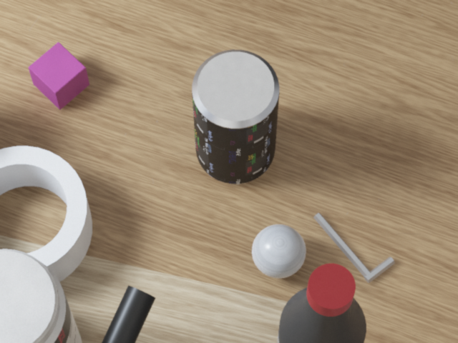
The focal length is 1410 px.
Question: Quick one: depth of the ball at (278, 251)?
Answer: Roughly 109.2 cm from the viewpoint.

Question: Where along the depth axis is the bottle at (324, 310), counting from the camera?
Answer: Around 88.2 cm.

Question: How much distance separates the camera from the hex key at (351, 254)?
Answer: Looks like 112.9 cm.

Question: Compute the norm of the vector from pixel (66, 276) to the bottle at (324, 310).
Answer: About 31.0 cm apart.

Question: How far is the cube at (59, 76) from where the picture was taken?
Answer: Estimated at 115.8 cm.

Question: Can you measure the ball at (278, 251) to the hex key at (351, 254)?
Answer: That's roughly 7.0 cm.

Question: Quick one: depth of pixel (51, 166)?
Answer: Estimated at 111.1 cm.

